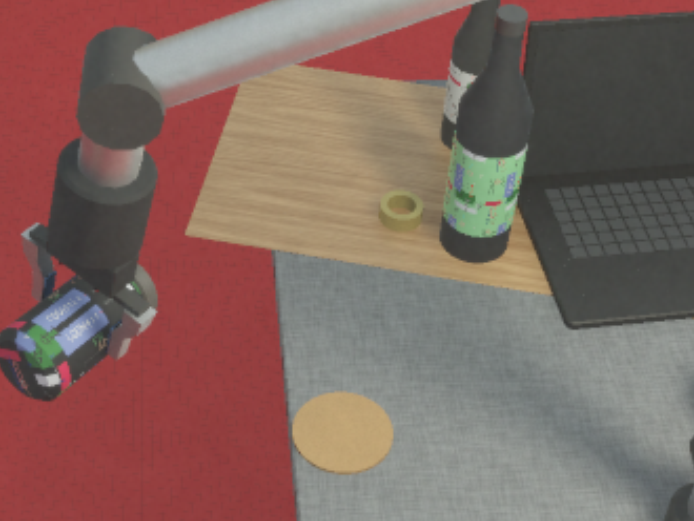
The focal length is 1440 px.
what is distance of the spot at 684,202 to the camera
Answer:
The spot at 684,202 sits about 1.6 m away.
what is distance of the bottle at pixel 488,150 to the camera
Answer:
The bottle at pixel 488,150 sits about 1.4 m away.
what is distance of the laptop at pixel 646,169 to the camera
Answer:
The laptop at pixel 646,169 sits about 1.7 m away.
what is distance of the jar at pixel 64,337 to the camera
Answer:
The jar at pixel 64,337 sits about 1.0 m away.
